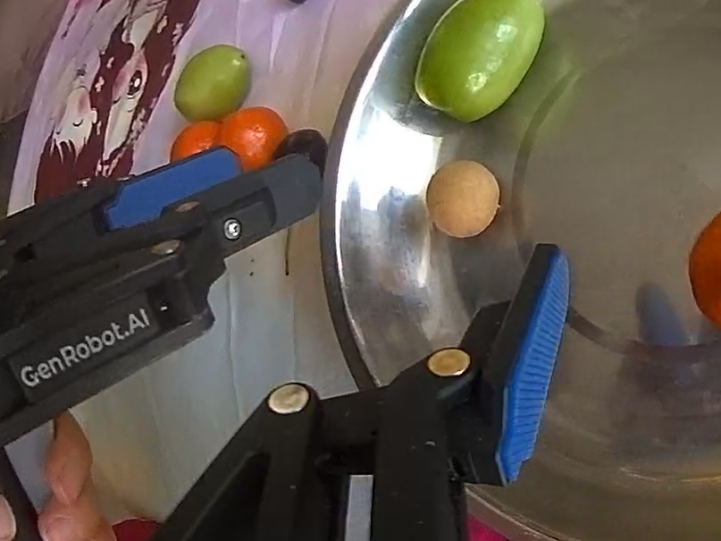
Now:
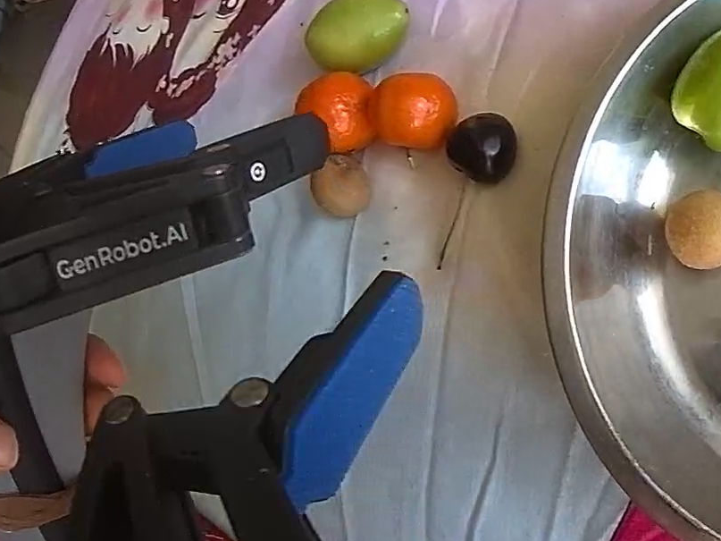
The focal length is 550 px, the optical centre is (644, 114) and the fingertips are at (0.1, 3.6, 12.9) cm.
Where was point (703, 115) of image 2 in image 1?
[435, 91]
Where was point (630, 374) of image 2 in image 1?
[412, 348]
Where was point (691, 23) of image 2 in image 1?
[433, 4]
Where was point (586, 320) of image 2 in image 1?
[362, 302]
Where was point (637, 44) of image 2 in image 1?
[384, 38]
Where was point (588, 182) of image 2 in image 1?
[354, 175]
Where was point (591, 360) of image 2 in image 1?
[370, 339]
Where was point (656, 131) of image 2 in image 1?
[422, 115]
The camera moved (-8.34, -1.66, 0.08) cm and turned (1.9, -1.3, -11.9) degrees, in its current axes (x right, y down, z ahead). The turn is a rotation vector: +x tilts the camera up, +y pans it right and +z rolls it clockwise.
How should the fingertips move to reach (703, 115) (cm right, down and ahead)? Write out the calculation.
In image 1: (435, 91)
Lens distortion: small
Without the rotation = (435, 91) rotated by (-1.9, 1.3, 11.9) degrees = (457, 68)
Parallax in x = 457 - 703 = -246 px
Pixels from centre = 457 - 644 = -187 px
Depth = (focal length * move right - pixels from centre * move ahead) / parallax = (550 * (-8.34) - (-187) * 0.08) / (-246) = (-4587 - (-14.96)) / (-246) = -4572.04 / (-246) = 18.6 cm
Right of the camera = (x - centre x) * depth / focal length = (703 - 644) * 18.6 / 550 = 2.0 cm
Down from the camera = (y - centre y) * depth / focal length = (115 - 114) * 18.6 / 550 = 0.0 cm
From the fingertips = (right, down, depth) - fingertips = (2.0, 0.0, 18.6) - (0.1, 3.6, 12.9) = (1.9, -3.6, 5.7) cm
Between the fingers? no
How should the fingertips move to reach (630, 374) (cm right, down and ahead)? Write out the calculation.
In image 1: (412, 348)
Lens distortion: too large to triangulate
Depth ≈ 15.7 cm
Right of the camera ≈ -0.4 cm
Down from the camera ≈ 8.0 cm
From the fingertips = (right, down, depth) - fingertips = (-0.4, 8.0, 15.7) - (0.1, 3.6, 12.9) = (-0.5, 4.4, 2.8) cm
Between the fingers? no
